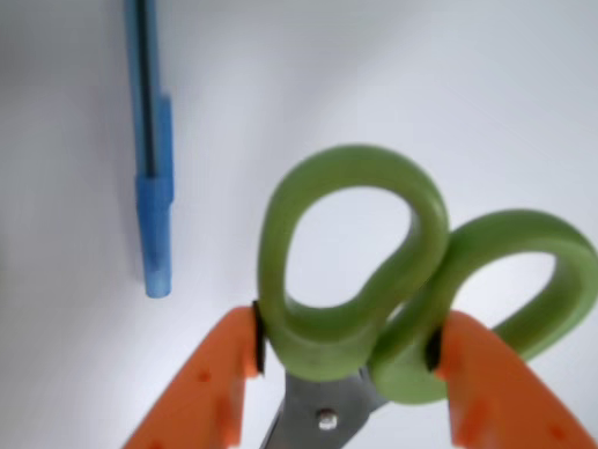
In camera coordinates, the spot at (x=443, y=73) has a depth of 13 cm.
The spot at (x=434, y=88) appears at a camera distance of 13 cm.
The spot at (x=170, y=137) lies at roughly 12 cm from the camera.
